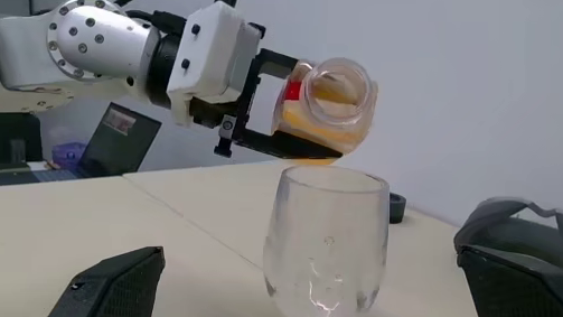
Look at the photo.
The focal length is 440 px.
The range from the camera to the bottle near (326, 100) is 26cm.
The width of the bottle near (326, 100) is 6cm.
